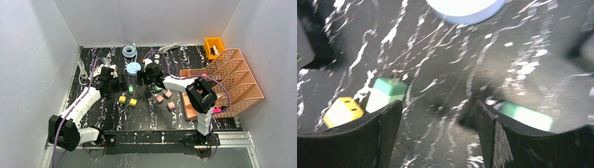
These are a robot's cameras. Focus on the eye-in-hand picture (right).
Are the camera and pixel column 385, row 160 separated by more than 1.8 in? yes
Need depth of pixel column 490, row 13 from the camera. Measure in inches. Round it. 7 in
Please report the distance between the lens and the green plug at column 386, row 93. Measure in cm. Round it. 18 cm
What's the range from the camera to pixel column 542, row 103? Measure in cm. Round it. 17 cm
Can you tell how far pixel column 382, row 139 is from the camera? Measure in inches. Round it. 4 in
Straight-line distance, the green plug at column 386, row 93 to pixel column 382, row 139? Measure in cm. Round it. 9 cm
